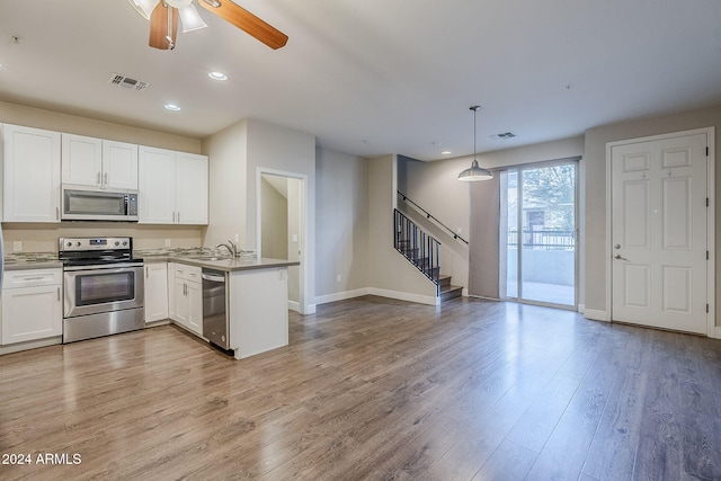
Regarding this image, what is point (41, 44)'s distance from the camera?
2.73 metres

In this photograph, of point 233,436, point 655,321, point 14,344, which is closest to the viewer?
point 233,436

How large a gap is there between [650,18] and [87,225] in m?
6.28

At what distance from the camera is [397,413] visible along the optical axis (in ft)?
7.84

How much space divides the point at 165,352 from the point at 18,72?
308 centimetres

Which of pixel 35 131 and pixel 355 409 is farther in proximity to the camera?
pixel 35 131

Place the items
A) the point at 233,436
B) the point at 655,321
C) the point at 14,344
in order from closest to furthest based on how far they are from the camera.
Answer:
the point at 233,436, the point at 14,344, the point at 655,321

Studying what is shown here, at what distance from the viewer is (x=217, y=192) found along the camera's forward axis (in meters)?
5.05

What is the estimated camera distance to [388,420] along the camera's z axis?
2.30m

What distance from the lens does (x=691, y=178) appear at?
4238mm

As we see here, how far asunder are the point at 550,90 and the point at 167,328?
18.1 feet

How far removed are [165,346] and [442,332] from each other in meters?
3.32

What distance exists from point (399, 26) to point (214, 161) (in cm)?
367

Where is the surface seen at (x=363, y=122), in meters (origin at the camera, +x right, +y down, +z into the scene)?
(0.04, -1.66, 4.67)

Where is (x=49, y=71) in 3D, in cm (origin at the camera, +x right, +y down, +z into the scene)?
(-298, -162, 319)

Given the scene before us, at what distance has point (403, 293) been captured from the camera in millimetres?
6398

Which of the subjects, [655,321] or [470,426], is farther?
[655,321]

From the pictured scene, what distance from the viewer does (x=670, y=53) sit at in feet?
9.43

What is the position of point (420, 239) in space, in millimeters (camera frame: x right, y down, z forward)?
(1321, -25, 7305)

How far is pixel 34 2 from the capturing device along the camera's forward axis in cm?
225

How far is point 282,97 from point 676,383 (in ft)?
15.4

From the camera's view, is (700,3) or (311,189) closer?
(700,3)

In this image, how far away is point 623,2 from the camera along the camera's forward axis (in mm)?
2256
